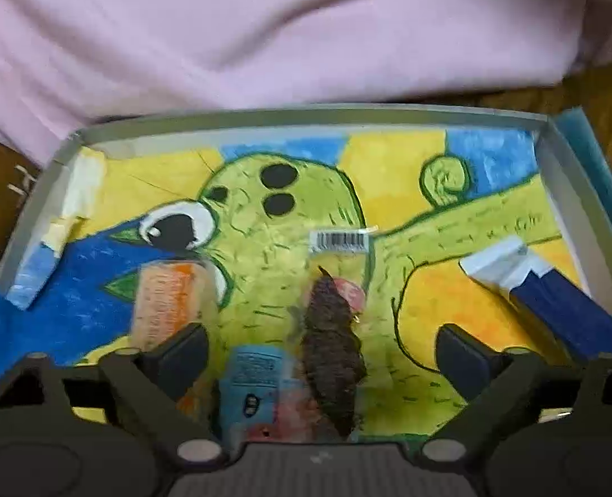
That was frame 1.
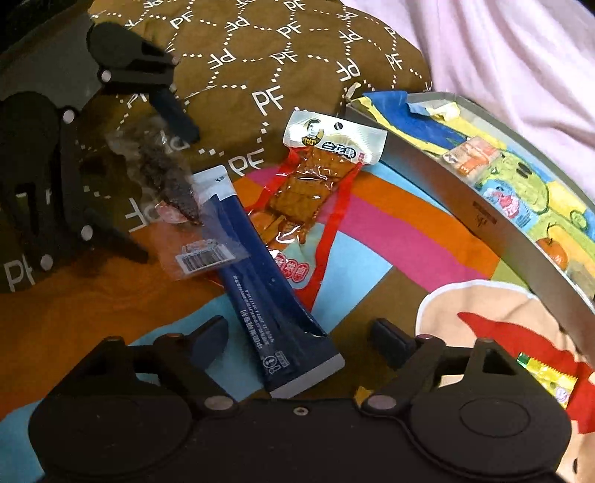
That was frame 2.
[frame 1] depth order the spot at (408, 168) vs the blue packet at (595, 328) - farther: spot at (408, 168)
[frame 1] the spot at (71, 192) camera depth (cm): 26.0
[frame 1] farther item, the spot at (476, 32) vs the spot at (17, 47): spot at (476, 32)
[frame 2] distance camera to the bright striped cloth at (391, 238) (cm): 18.6
